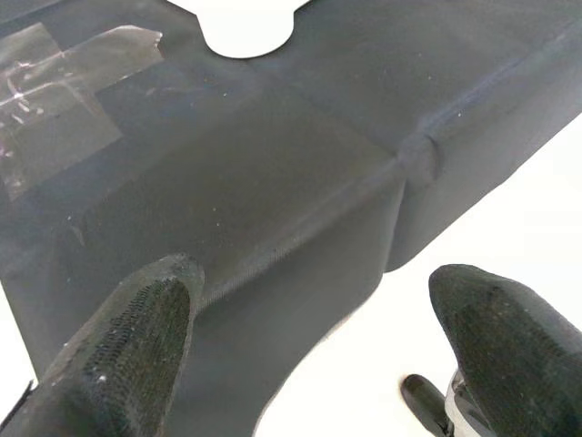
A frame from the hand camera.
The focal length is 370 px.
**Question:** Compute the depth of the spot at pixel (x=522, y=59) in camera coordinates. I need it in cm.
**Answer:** 22.5 cm.

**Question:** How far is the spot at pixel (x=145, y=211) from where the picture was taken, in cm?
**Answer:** 18.6 cm.

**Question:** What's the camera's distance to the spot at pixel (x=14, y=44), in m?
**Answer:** 0.274 m.

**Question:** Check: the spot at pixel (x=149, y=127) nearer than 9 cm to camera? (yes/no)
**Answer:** No.

